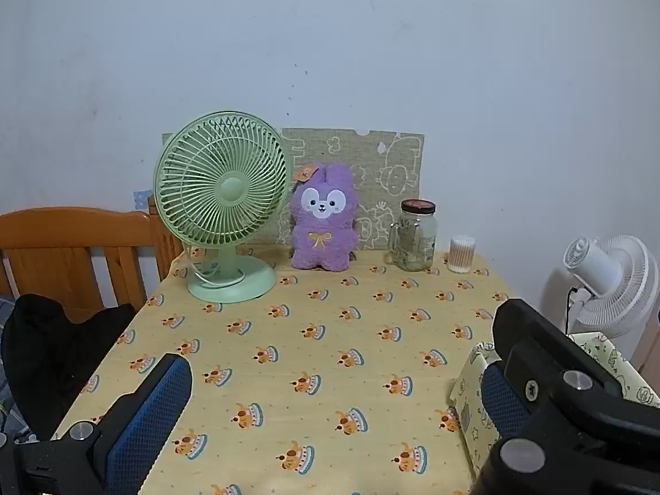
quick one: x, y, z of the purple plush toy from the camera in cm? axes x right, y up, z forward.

(-1.7, 11.1, 70.2)

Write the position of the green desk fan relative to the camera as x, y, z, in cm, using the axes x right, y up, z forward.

(-15.9, 11.1, 47.0)

